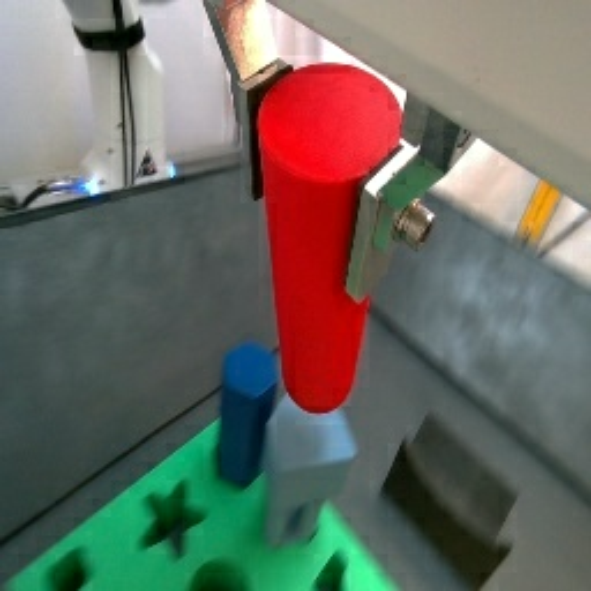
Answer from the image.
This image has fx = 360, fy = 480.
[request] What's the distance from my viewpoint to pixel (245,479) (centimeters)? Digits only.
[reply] 34.1
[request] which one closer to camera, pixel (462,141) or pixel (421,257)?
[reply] pixel (462,141)
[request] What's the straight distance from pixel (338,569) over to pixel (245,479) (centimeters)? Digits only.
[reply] 10.5
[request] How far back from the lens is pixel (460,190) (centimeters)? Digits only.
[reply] 71.1
